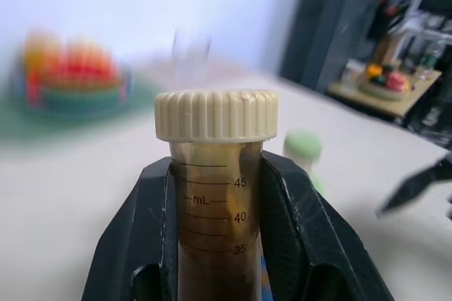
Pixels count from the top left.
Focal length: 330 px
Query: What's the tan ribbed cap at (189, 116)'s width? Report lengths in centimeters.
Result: 1.3 cm.
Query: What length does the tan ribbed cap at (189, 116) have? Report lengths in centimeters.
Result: 3.2 cm.
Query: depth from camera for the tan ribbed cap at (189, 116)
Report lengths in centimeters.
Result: 8.3 cm.
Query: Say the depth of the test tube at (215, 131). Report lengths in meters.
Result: 0.081 m.
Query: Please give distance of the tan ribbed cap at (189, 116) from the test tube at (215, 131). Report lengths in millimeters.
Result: 8 mm.
